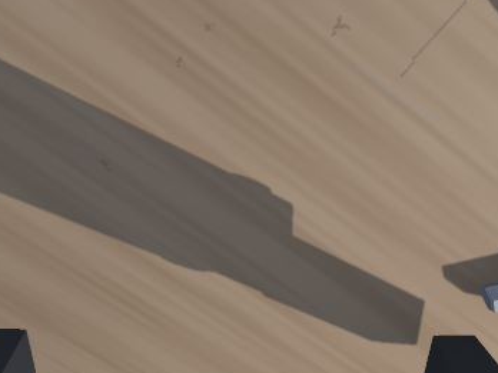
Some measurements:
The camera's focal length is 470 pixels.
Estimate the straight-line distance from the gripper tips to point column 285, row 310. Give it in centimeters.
2.0 centimeters

